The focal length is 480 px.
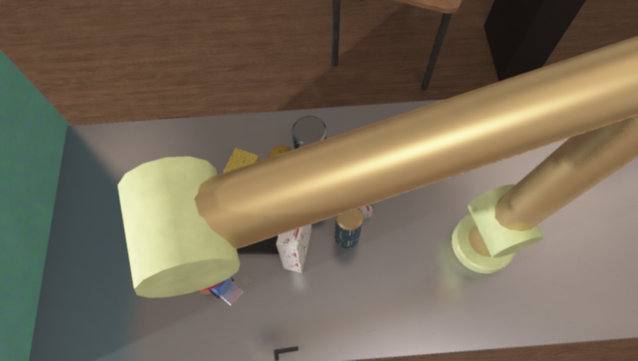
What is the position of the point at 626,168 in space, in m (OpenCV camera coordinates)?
(0.701, -0.028, 1.102)

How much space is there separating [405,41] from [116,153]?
1.356 meters

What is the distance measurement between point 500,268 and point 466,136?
63.4 cm

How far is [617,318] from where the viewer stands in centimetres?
96.6

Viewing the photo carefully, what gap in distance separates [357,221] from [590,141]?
420mm

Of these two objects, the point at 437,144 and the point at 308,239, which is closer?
the point at 437,144

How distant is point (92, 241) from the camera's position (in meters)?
1.046

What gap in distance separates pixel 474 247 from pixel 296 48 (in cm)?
133.6

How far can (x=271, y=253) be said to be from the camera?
102.1cm

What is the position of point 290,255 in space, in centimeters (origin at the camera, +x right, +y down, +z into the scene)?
(-5.4, 14.0, 90.3)

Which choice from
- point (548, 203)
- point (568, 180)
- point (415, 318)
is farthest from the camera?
point (415, 318)

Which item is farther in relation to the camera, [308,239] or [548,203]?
[308,239]

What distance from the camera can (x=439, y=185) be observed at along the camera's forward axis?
1.090 meters

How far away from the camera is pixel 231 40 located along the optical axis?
206.9cm

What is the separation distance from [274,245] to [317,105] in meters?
0.999

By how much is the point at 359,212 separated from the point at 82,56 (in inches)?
65.39

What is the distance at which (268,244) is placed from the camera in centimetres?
103.6

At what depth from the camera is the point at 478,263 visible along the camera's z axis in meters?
0.980

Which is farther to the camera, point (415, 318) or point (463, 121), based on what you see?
point (415, 318)

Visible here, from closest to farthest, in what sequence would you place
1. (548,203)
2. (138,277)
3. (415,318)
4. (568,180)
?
(138,277) < (568,180) < (548,203) < (415,318)

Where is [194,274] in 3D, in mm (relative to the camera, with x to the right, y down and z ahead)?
(-115, 87, 446)

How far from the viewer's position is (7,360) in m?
0.884

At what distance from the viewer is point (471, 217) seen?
1.020m
